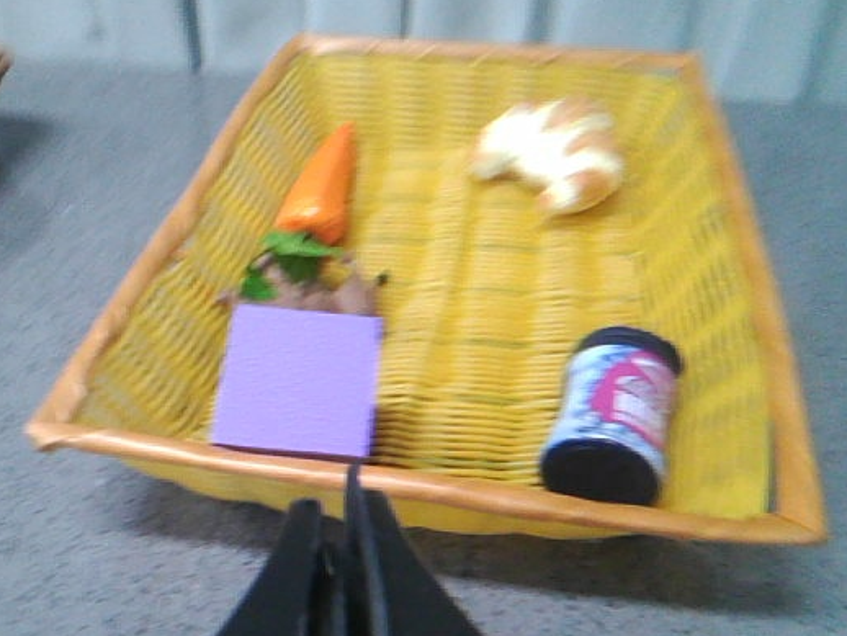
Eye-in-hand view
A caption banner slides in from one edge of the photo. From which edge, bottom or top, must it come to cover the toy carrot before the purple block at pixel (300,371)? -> top
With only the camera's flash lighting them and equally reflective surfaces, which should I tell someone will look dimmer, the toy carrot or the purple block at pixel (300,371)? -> the toy carrot
